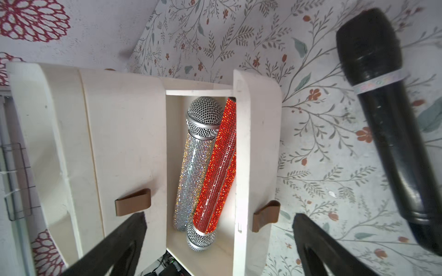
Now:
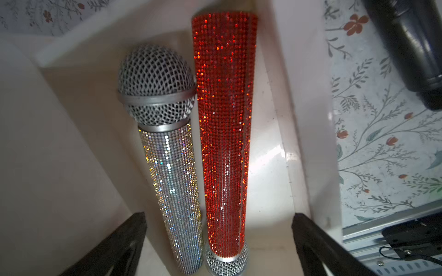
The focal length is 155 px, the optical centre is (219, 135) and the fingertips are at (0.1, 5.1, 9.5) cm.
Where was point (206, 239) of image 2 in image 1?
[192, 215]
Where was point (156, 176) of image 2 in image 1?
[186, 157]
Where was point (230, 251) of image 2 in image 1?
[203, 228]
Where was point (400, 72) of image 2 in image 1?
[394, 196]
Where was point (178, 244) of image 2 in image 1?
[179, 204]
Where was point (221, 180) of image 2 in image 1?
[214, 179]
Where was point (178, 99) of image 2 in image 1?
[209, 128]
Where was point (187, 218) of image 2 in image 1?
[189, 191]
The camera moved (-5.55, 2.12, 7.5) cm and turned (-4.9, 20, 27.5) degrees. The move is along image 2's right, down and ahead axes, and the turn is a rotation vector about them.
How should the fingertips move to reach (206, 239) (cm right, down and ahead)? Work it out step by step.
In image 1: (192, 215)
Lens distortion: small, but non-square pixels can throw off triangulation
Depth by eye ~ 17.7 cm
Right of the camera ~ -1.5 cm
Down from the camera ~ 11.2 cm
Offset = (right, down, depth) - fingertips = (-1.5, 11.2, 17.7) - (0.1, 5.1, 9.5) = (-1.6, 6.1, 8.2) cm
Between the fingers? no
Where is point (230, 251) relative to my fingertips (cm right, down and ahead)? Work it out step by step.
In image 1: (203, 228)
Lens distortion: small, but non-square pixels can throw off triangulation
Depth by eye ~ 14.8 cm
Right of the camera ~ 1.1 cm
Down from the camera ~ 10.4 cm
Offset = (right, down, depth) - fingertips = (1.1, 10.4, 14.8) - (0.1, 5.1, 9.5) = (1.0, 5.3, 5.3) cm
Between the fingers? no
